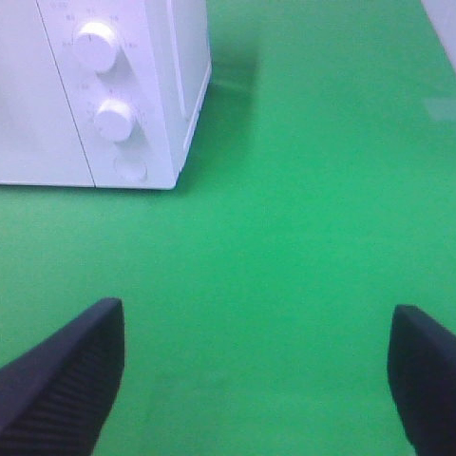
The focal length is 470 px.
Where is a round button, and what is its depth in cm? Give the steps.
Position in the image: (95, 40)
Edges: (85, 66), (106, 26)
Size in pixels = √((106 - 85)² + (66 - 26)²) = 45 px
Physical size ≈ 3.9 cm
Depth = focal length × physical size / size in pixels = 470 × 3.9 / 45 = 40.7 cm
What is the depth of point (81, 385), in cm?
9.0
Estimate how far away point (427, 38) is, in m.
0.842
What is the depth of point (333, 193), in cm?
55.4
